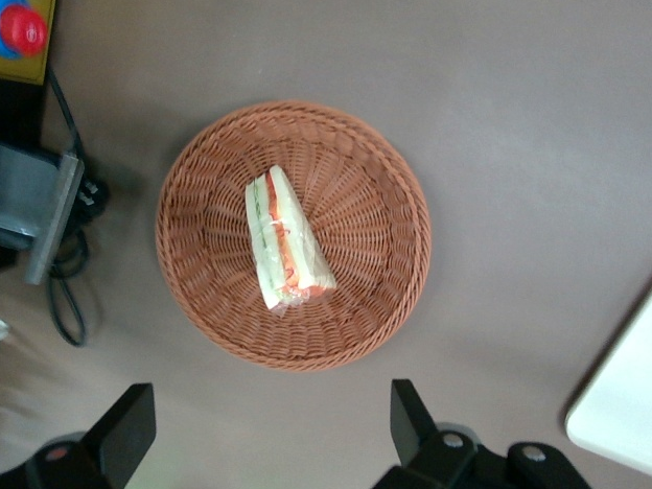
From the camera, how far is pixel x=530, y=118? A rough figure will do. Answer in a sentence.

It's about 0.42 m away.

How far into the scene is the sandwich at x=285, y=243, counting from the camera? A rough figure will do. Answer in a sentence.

It's 0.38 m away.

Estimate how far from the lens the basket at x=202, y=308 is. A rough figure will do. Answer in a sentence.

That's 0.47 m.

